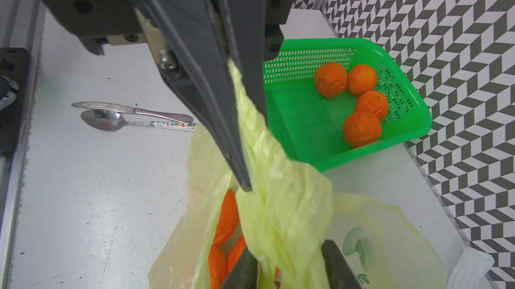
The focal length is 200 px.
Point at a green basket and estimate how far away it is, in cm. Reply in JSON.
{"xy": [411, 89], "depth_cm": 46.0}
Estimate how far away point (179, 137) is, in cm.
37.1
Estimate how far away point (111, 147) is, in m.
0.333
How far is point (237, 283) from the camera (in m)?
0.068
